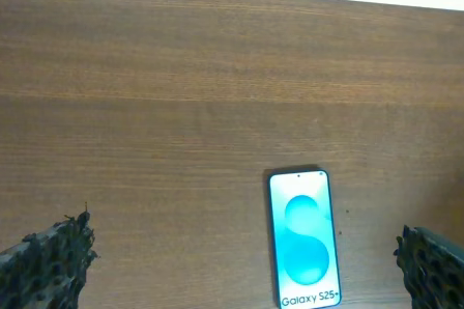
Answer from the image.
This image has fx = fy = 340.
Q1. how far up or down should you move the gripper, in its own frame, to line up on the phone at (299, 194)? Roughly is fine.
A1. 18 centimeters down

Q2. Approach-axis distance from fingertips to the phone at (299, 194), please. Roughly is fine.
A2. 25 centimeters

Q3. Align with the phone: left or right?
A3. Right

